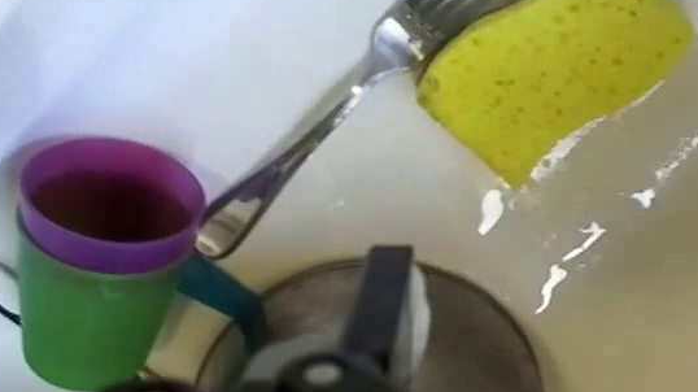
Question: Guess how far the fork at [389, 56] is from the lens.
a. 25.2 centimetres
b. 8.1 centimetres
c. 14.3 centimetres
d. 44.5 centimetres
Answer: d

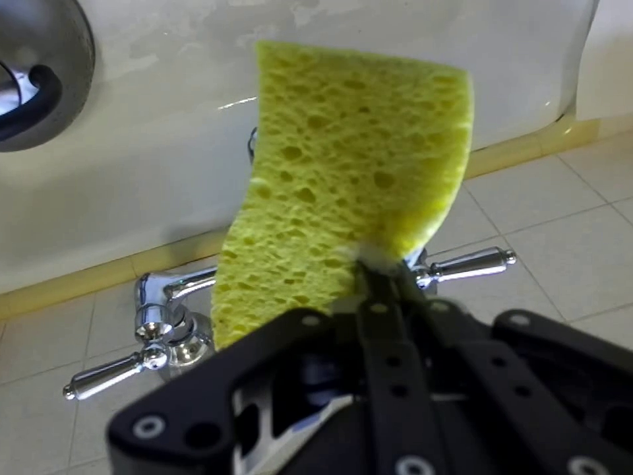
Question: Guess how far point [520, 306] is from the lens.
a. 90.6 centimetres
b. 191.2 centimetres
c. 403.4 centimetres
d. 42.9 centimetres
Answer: d

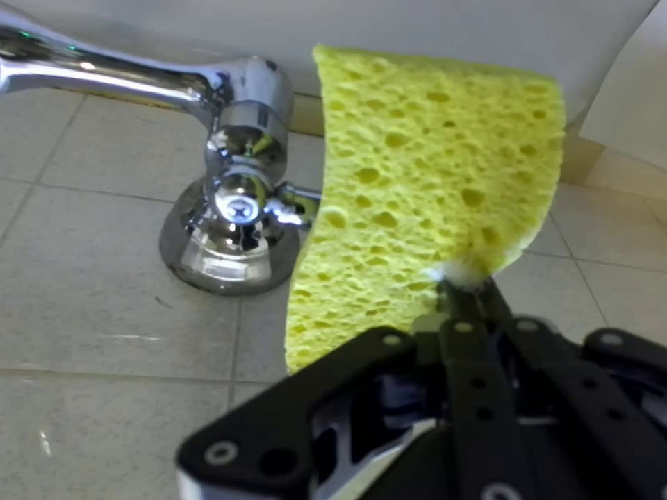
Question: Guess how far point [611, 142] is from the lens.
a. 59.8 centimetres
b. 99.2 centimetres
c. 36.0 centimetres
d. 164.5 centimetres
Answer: c

